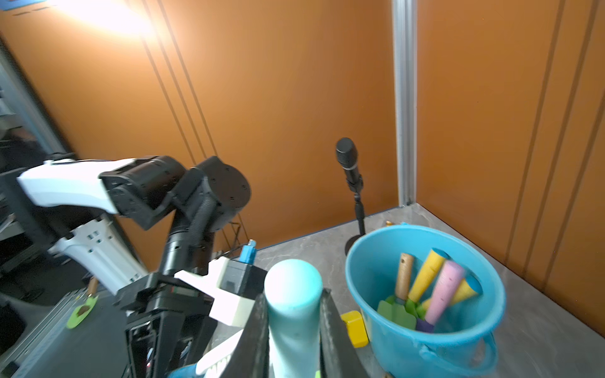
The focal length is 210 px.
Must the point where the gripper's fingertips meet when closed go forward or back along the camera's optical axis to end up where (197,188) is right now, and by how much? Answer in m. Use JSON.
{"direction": "forward", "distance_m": 0.148}

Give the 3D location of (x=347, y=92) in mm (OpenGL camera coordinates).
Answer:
(161, 269, -661)

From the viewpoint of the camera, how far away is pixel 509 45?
0.39 m

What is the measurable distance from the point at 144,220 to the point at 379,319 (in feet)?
1.05

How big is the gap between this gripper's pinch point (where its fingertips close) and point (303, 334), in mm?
13

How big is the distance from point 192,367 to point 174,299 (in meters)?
0.06

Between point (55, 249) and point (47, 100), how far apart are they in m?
0.45

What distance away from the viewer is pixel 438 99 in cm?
57.9

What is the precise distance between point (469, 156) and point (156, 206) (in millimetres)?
669

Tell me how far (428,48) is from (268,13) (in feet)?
1.43

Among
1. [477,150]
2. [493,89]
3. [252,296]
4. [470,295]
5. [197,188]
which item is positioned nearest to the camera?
[252,296]

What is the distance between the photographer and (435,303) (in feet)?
1.09

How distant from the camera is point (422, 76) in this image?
24.03 inches

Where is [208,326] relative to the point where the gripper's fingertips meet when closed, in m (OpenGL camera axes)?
(-0.095, -0.092, -0.133)

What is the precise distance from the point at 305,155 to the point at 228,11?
41.9 cm

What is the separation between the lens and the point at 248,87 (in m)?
0.62

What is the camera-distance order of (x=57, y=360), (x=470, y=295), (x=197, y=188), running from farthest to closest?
(x=57, y=360), (x=470, y=295), (x=197, y=188)

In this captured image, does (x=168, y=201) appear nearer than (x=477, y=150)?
Yes

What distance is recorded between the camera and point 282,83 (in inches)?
24.63

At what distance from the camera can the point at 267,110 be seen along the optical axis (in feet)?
2.12

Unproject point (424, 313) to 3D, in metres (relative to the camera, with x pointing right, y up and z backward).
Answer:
(0.222, -0.208, -0.366)

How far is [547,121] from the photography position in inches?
14.35

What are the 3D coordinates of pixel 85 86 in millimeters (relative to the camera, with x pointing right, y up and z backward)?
(-559, 243, -560)

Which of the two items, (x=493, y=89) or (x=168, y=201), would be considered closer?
(x=168, y=201)

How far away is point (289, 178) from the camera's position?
2.405ft

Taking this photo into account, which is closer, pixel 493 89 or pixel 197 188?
pixel 197 188

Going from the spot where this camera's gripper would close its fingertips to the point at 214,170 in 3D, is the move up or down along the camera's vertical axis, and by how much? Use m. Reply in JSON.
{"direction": "up", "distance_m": 0.066}
